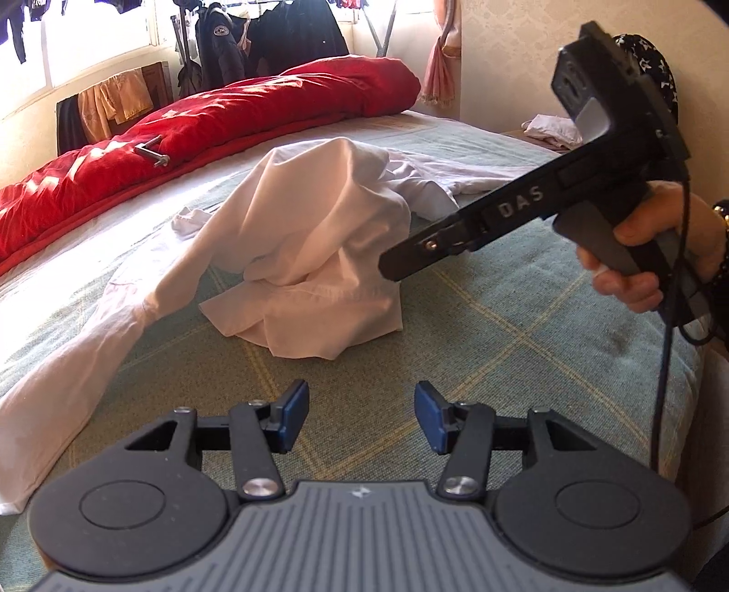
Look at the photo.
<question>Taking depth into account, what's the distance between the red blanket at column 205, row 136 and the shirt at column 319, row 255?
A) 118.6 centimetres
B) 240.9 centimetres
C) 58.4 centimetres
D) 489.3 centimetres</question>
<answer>C</answer>
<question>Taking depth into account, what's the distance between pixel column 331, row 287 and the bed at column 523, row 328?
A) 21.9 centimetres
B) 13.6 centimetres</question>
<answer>B</answer>
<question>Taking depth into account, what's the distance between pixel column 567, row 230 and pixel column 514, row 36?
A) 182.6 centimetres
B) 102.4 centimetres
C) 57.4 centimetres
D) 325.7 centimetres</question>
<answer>A</answer>
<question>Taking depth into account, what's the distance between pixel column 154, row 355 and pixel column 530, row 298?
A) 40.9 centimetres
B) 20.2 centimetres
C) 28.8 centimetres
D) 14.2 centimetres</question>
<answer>C</answer>
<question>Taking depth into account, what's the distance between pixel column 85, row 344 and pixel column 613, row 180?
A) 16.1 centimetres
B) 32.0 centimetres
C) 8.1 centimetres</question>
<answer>B</answer>
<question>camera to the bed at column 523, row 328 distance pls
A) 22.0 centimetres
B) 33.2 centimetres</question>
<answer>A</answer>
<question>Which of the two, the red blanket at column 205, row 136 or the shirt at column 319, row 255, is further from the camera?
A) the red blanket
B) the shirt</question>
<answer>A</answer>
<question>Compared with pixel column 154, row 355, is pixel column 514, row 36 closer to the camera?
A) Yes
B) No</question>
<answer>B</answer>
